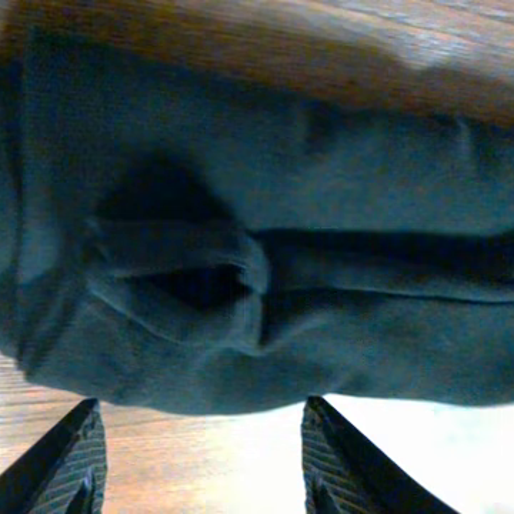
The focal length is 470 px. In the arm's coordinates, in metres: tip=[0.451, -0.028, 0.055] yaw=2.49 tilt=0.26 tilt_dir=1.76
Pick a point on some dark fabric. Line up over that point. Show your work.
Dark fabric: at (264, 247)
Where the gripper would land: (184, 341)
Offset right in the picture: about 0.024 m
Offset up in the picture: about 0.013 m
Picture right, in the arm's axes = (cos(yaw), sin(yaw)) = (cos(2.49), sin(2.49)) = (-0.795, 0.606)
Picture up, in the arm's axes = (-sin(yaw), cos(yaw)) = (-0.606, -0.795)
Move = offset right * picture right + offset up * picture up = 0.024 * (-0.795, 0.606) + 0.013 * (-0.606, -0.795) = (-0.027, 0.004) m
Target = tip + move = (0.451, -0.028) + (-0.027, 0.004) = (0.424, -0.024) m
Distance to move = sqrt((-0.027)^2 + 0.004^2) = 0.027 m
Already lined up (within 0.02 m)? 0.027 >= 0.02, so no
